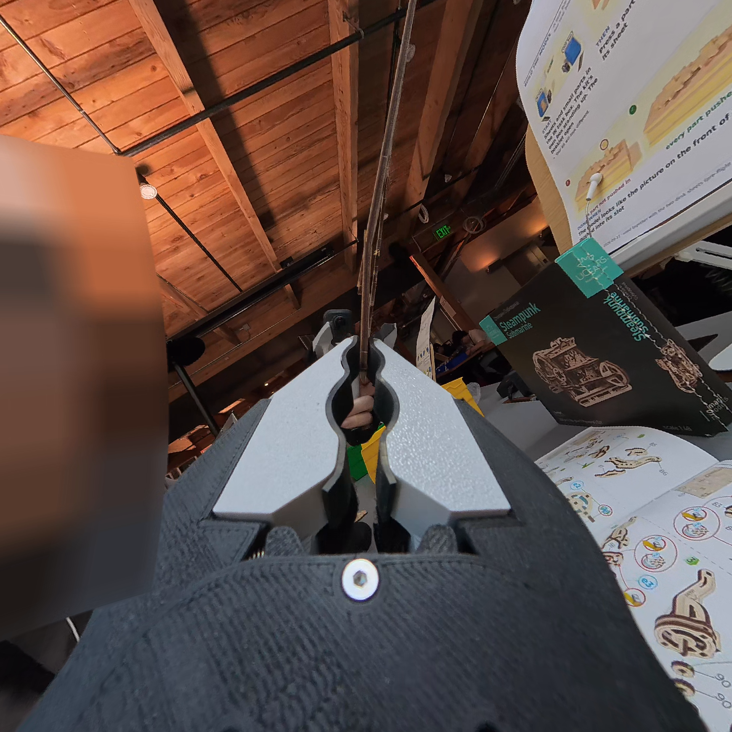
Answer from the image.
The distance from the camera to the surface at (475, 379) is 455.5 centimeters.
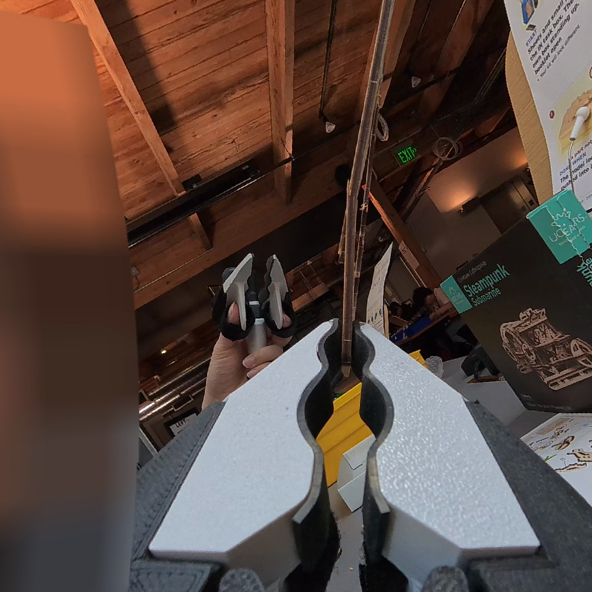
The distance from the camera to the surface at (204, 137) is 433.0 centimeters.
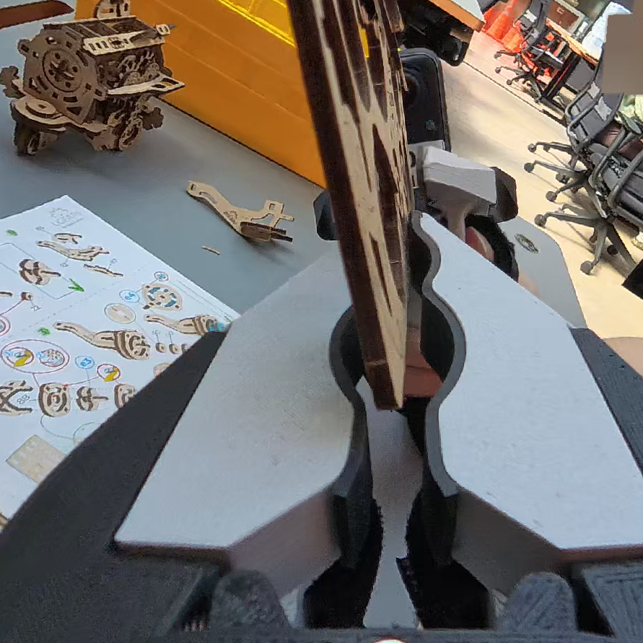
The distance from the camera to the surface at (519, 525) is 6.5 centimeters.
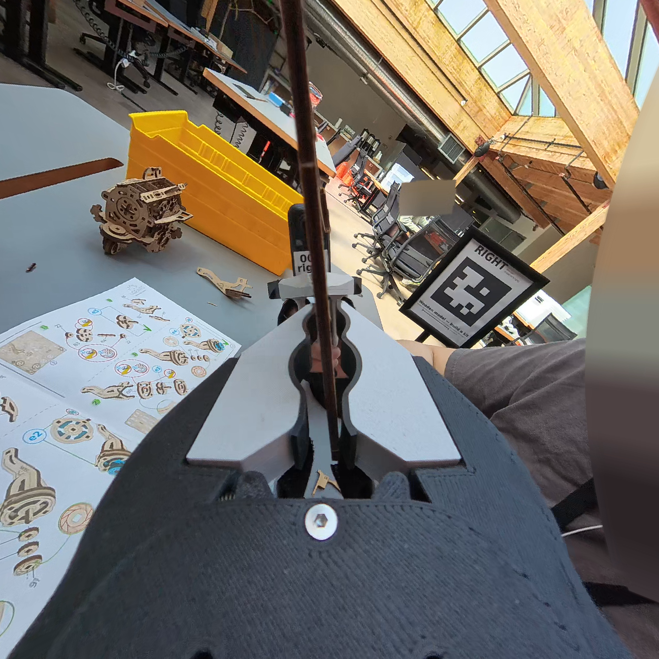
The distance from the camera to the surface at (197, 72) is 475.9 centimeters.
